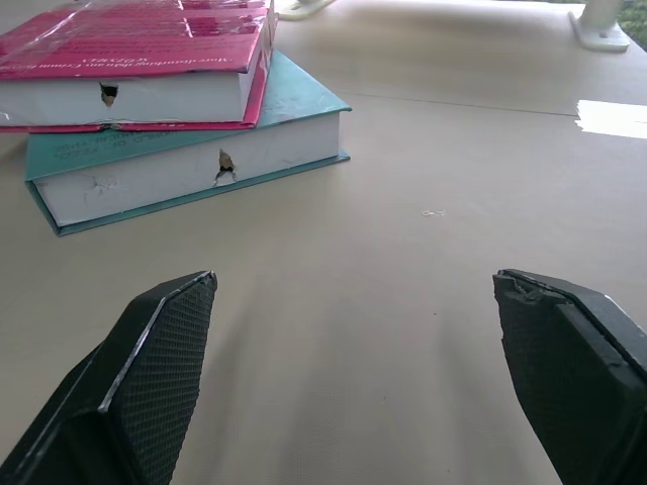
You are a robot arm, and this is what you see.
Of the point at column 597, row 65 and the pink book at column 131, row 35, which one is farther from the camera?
The point at column 597, row 65 is farther.
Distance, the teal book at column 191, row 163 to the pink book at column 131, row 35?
Straight line: 9.7 centimetres.
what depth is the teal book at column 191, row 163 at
That's 20.9 centimetres.
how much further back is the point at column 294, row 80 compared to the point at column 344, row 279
Just about 8.0 centimetres.
